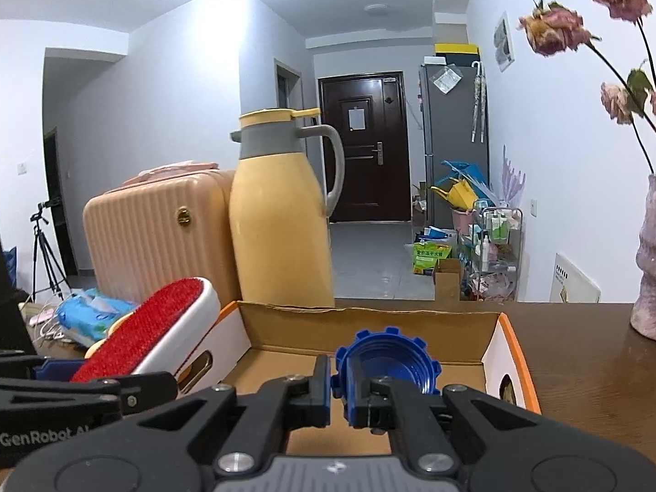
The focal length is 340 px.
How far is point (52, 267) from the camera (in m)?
1.95
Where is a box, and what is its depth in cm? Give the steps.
Pixel: (449, 269)
Edge pixels: (433, 279), (462, 279)
Size in pixels = 462 - 433 = 29 px
Actual size: about 18.4 cm
Depth = focal length * actual size / size in pixels = 340 * 18.4 / 29 = 215.7 cm
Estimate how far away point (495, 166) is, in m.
2.38
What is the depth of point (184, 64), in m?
2.35
